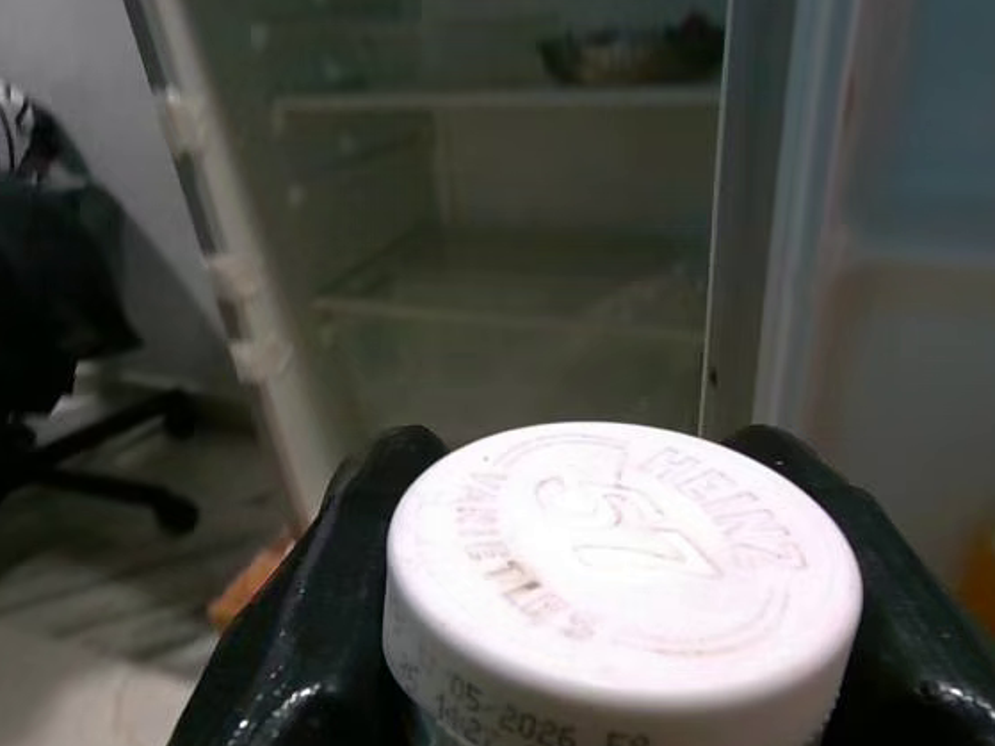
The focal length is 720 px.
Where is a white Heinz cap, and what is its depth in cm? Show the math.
Pixel: (620, 568)
Edge pixels: (383, 636), (855, 636)
Span in pixels = 855 - 383 = 472 px
True span ≈ 3.8 cm
Depth = focal length * true span / span in pixels = 720 * 3.8 / 472 = 5.8 cm
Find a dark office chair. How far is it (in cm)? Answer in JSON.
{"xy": [36, 351], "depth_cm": 88.4}
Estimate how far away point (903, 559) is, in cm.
6.5
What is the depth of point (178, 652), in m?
0.951
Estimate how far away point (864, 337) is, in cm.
32.6
